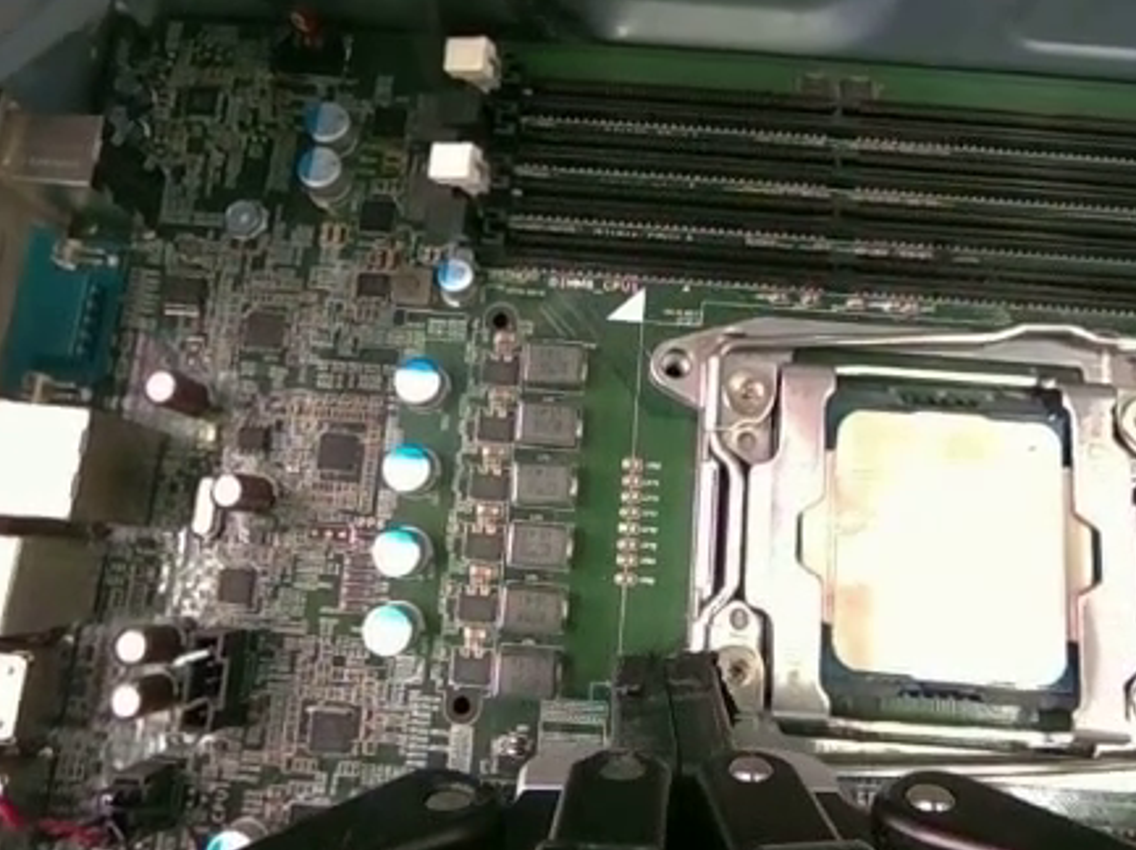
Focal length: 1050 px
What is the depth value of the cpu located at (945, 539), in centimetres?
17.2
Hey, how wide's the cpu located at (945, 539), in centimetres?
4.4
